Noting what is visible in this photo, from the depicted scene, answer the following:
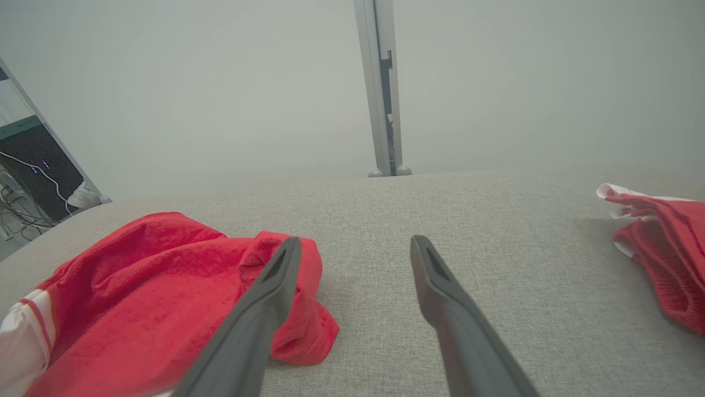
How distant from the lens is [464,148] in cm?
65.6

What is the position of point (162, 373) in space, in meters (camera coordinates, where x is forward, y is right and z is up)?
(0.178, -0.127, -0.102)

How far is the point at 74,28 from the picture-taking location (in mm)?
614

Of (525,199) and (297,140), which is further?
(297,140)

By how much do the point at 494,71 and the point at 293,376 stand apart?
2.102 feet

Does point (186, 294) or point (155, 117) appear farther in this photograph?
point (155, 117)

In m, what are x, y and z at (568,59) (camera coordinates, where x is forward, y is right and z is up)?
(0.509, 0.422, 0.312)

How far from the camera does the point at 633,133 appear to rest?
1.839 ft

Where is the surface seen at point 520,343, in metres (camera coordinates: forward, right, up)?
(0.175, 0.111, -0.081)

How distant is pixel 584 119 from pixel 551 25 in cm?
21.1

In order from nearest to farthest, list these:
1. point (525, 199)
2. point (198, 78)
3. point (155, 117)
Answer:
point (525, 199), point (198, 78), point (155, 117)

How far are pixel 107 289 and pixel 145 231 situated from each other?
5.9cm

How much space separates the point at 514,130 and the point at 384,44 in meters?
0.345

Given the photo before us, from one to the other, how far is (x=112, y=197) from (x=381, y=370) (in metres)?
1.174

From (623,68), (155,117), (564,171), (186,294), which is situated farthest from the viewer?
(155,117)

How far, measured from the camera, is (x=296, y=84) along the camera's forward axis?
0.626 meters

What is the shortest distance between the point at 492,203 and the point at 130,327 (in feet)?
1.203

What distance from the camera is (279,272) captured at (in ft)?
0.288

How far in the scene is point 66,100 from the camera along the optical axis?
73.7 cm

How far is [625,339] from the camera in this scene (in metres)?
0.166

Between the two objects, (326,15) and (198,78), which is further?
(198,78)

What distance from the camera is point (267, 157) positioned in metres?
0.753

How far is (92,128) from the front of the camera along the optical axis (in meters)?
0.783
